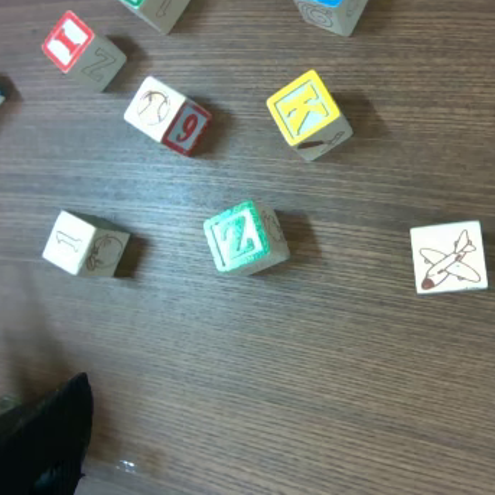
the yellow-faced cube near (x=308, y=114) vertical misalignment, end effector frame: Up: 2.9cm
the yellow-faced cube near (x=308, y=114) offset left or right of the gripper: Left: 0.6cm
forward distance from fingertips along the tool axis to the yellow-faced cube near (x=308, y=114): 16.1cm
